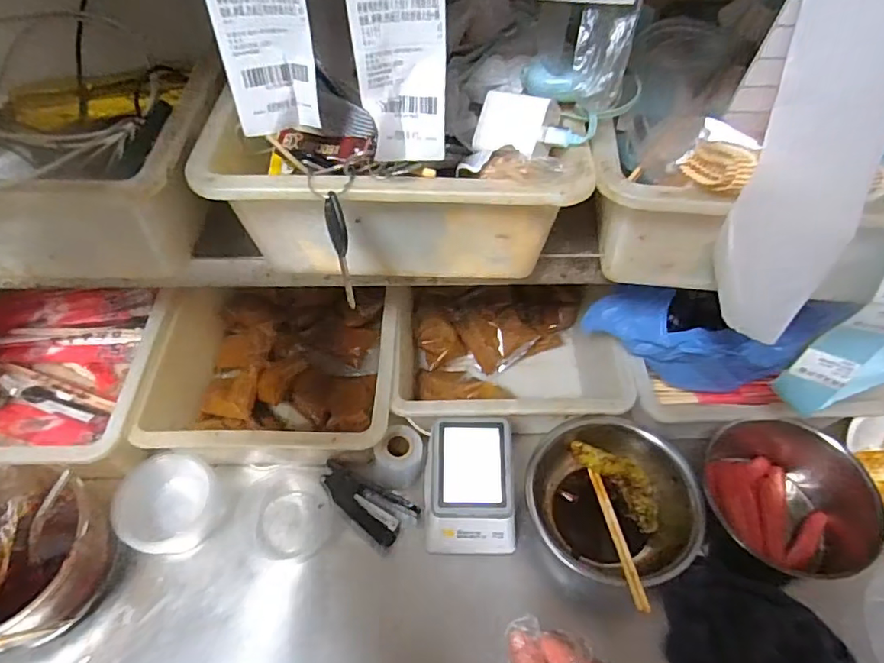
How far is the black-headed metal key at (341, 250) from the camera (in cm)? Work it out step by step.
Edges: (328, 192), (356, 305)
Physical size: about 7.8 cm
Size in pixels = sqrt((356 - 328)^2 + (305 - 192)^2) = 116 px
Focal length: about 560 px
Distance from the camera = focal length * physical size / size in pixels = 560 * 7.8 / 116 = 37.7 cm
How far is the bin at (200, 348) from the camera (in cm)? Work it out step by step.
Edges: (147, 374), (394, 372)
Physical size: about 30.8 cm
Size in pixels = sqrt((394 - 147)^2 + (374 - 372)^2) = 247 px
Distance from the camera = focal length * physical size / size in pixels = 560 * 30.8 / 247 = 69.8 cm
